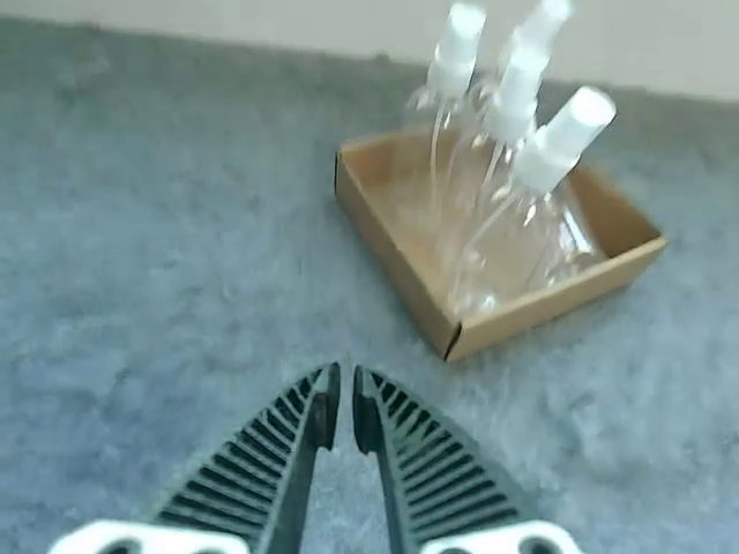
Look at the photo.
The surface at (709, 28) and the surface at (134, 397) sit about 0.520 m from each other.
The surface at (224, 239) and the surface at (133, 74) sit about 0.202 m from each other.
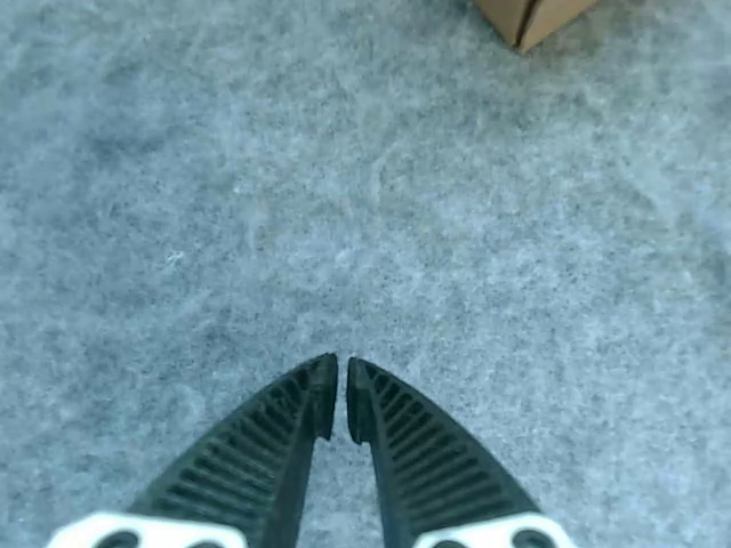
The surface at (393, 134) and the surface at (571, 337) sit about 0.074 m from each other.
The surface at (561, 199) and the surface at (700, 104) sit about 0.046 m from each other.
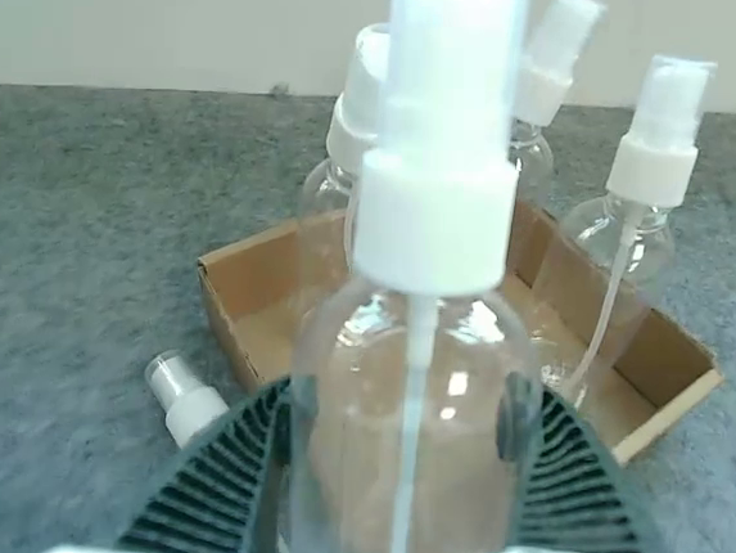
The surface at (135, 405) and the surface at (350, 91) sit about 0.155 m from each other.
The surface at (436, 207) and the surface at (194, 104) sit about 0.326 m from each other.
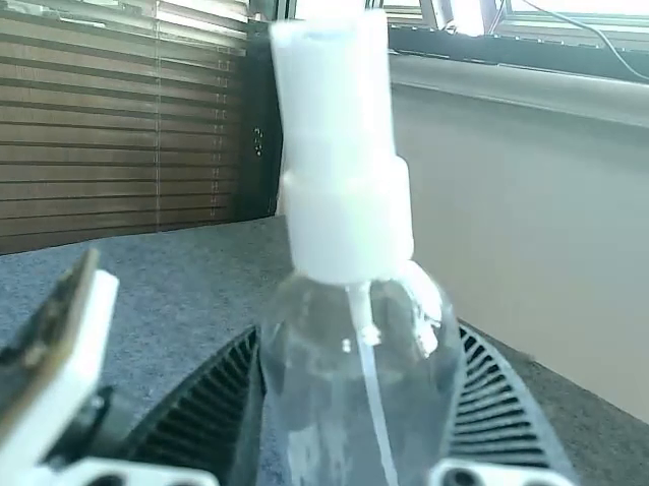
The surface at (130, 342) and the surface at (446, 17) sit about 0.473 m from each other.
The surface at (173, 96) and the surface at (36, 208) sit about 0.238 m from each other.
